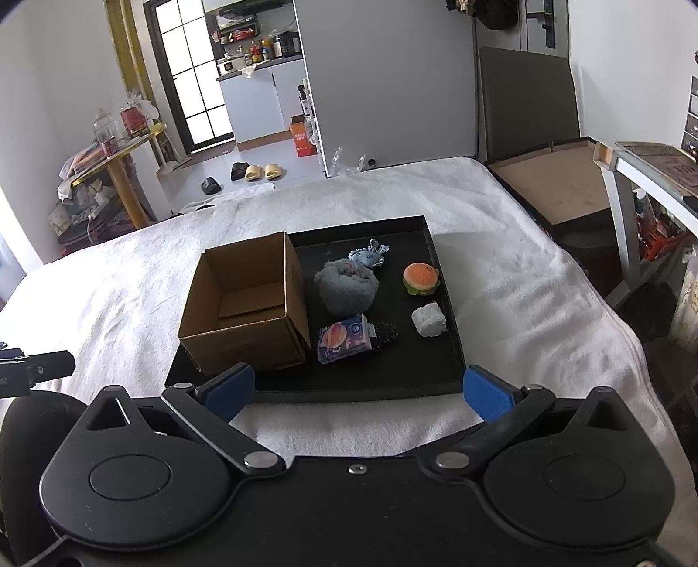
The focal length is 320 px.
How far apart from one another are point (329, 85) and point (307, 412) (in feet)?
5.00

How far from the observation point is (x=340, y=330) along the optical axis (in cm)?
41.2

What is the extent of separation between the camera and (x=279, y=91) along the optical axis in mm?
2259

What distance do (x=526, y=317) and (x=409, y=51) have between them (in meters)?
1.50

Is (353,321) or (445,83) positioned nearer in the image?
(353,321)

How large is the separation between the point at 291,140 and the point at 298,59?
71.2cm

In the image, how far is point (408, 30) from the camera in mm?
1207

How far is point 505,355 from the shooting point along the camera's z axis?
0.38m

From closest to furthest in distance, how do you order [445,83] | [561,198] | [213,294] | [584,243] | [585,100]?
[213,294], [584,243], [561,198], [585,100], [445,83]

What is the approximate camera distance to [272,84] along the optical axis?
7.276 ft

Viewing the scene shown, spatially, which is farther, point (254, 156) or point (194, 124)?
point (194, 124)

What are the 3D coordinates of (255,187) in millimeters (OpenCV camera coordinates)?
(-648, -624, 1903)

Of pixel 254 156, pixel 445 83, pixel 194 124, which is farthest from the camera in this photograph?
pixel 194 124

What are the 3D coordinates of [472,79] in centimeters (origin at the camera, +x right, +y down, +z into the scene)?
(61.2, -111.3, 140.5)

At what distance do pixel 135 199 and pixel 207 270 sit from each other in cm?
102.2

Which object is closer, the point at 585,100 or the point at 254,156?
the point at 585,100

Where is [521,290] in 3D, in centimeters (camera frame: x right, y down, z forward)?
(24.2, 0.5, 43.8)

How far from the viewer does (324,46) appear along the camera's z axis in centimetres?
123.4

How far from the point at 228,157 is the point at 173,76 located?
1.17 m

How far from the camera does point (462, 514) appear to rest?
0.04 meters

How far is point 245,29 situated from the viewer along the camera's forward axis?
2.08 m

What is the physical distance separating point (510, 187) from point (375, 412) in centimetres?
57.3

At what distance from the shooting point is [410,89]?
143.2 centimetres
